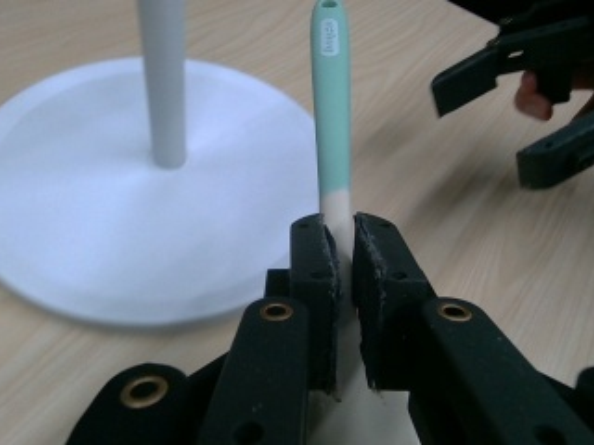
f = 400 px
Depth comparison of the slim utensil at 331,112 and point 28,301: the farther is point 28,301.
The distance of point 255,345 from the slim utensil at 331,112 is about 6.6 centimeters.
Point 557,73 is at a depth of 22.9 centimeters.
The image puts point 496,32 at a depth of 46.0 centimeters.
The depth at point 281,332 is 6.6 centimeters.
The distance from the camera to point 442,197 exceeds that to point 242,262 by 7.1 centimeters.
